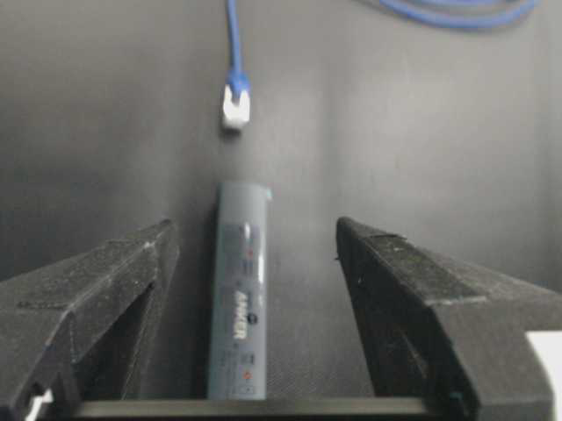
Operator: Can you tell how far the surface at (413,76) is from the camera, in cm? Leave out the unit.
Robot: 35.0
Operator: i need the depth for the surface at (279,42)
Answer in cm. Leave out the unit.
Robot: 33.5
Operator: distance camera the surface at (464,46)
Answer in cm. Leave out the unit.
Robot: 36.2
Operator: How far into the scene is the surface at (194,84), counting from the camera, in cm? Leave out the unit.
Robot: 32.0
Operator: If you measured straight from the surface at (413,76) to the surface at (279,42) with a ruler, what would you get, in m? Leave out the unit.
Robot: 0.087
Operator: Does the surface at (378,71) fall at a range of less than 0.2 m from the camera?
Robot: no
